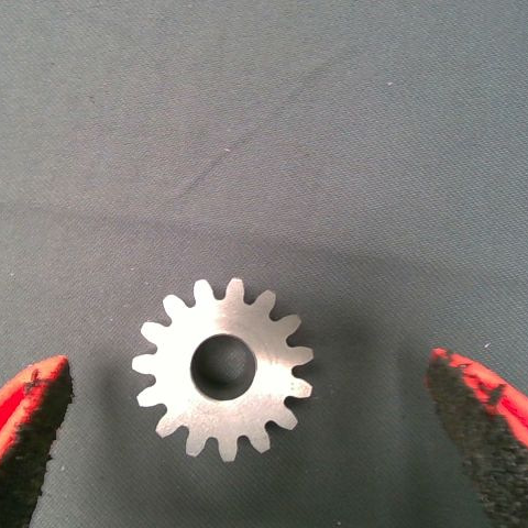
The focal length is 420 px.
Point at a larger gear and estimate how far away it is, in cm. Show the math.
Location: (224, 420)
Endpoints: (133, 364), (291, 373)
Apparent size = √((291 - 133)² + (373 - 364)²) = 158 px
True size ≈ 3.9 cm
Distance = focal length · true size / apparent size = 420 · 3.9 / 158 = 10.4 cm
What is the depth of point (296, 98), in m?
0.130
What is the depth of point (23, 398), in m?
0.078
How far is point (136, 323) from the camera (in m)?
0.123
